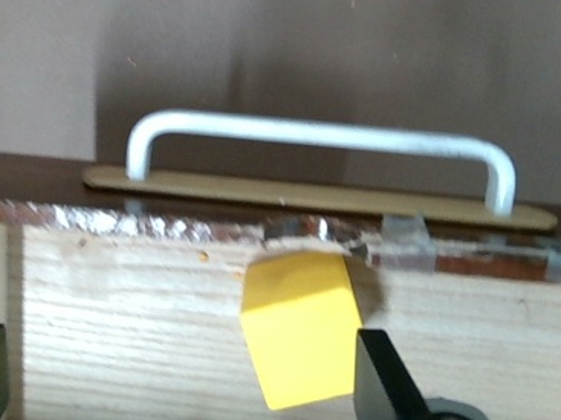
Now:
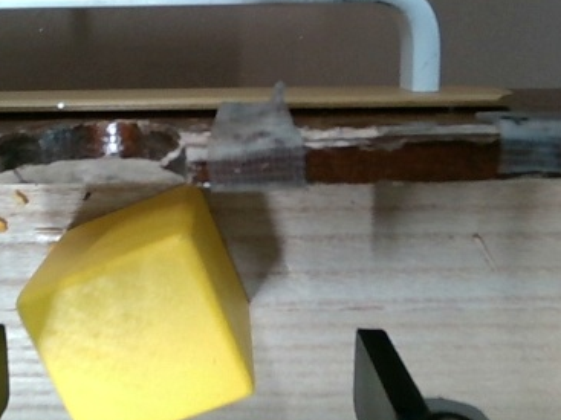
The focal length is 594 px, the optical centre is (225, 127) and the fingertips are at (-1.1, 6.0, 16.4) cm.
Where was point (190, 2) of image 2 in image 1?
[365, 147]
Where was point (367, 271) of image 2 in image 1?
[444, 315]
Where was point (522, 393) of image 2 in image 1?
[542, 411]
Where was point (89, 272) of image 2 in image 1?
[287, 302]
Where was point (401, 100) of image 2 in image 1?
[486, 220]
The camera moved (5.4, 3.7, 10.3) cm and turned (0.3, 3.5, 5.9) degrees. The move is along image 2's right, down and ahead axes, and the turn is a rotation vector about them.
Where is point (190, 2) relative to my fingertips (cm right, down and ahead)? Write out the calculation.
Match in image 1: (365, 147)
Lens distortion: small
With the camera's turn undone = (365, 147) rotated by (-0.3, -3.5, -5.9) degrees = (329, 137)
Shift in x = 329 − 190 = 139 px
Pixels from centre = 329 − 225 = 104 px
Depth = (focal length × move right − pixels from centre × move ahead) ÷ shift = (594 × 5.4 − 104 × 10.3) ÷ 139 = (3207.6 − 1071.2) ÷ 139 = 2136.4 ÷ 139 = 15.4 cm
Right of the camera = (x − centre x) × depth ÷ focal length = (190 − 225) × 15.4 ÷ 594 = -0.9 cm
Down from the camera = (y − centre y) × depth ÷ focal length = (2 − 127) × 15.4 ÷ 594 = -3.2 cm
From the fingertips = (right, down, depth) − fingertips = (-0.9, -3.2, 15.4) − (-1.1, 6.0, 16.4) = (0.2, -9.2, -1.0) cm
Between the fingers? no
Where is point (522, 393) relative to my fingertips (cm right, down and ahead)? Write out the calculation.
Match in image 1: (542, 411)
Lens distortion: small, but the shift is too small to rely on once the turn is undone
Depth ≈ 20.8 cm
Right of the camera = (x − centre x) × depth ÷ focal length = (522 − 225) × 20.8 ÷ 594 = 10.4 cm
Down from the camera = (y − centre y) × depth ÷ focal length = (393 − 127) × 20.8 ÷ 594 = 9.3 cm
From the fingertips = (right, down, depth) − fingertips = (10.4, 9.3, 20.8) − (-1.1, 6.0, 16.4) = (11.5, 3.3, 4.4) cm
Between the fingers? no
